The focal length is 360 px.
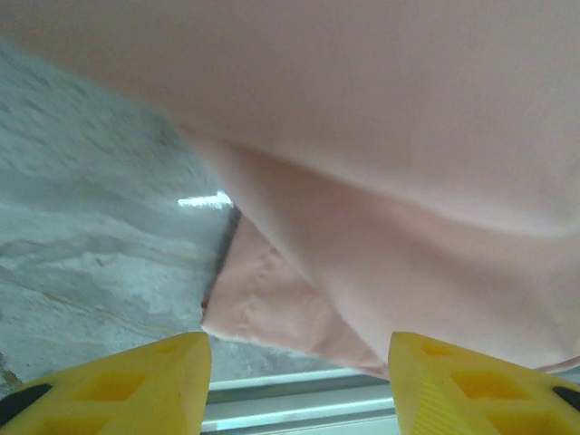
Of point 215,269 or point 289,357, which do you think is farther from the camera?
point 289,357

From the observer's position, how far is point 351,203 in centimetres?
14.2

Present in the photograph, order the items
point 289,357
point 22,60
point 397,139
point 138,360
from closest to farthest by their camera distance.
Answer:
point 138,360 < point 22,60 < point 397,139 < point 289,357

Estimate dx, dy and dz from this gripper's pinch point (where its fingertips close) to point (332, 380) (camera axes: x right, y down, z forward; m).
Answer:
(0.020, 0.057, 0.108)

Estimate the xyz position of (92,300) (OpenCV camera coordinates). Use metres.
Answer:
(-0.082, 0.034, 0.144)

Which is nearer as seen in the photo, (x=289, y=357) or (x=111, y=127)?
(x=111, y=127)

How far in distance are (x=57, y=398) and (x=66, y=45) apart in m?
0.096

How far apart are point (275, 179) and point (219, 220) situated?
2.7 centimetres

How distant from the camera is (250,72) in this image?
0.380 ft

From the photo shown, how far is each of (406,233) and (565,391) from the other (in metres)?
0.093

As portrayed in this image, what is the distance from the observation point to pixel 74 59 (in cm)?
10.5

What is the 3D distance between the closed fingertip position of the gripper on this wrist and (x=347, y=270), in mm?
61

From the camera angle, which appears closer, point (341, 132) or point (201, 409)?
point (201, 409)

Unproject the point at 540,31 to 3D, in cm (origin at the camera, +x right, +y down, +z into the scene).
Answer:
(8.8, -6.7, 12.6)

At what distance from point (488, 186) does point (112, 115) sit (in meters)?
0.143

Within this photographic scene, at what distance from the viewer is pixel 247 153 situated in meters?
0.126

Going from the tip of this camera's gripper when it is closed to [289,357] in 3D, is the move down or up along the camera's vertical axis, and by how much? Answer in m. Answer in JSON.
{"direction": "down", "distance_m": 0.034}

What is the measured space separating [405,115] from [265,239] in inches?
2.76

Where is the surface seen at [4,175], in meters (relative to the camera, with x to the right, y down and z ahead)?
(-0.096, -0.014, 0.117)

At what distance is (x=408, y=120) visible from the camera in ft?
0.436

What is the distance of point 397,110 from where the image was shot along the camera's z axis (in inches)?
5.14

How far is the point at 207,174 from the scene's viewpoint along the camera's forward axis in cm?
12.8

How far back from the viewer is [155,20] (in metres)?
0.105

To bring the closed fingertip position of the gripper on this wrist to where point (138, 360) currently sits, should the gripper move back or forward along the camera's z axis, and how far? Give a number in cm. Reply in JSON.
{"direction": "back", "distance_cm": 1.9}

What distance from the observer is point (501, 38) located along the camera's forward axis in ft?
0.410

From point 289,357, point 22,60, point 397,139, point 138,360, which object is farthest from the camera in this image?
point 289,357
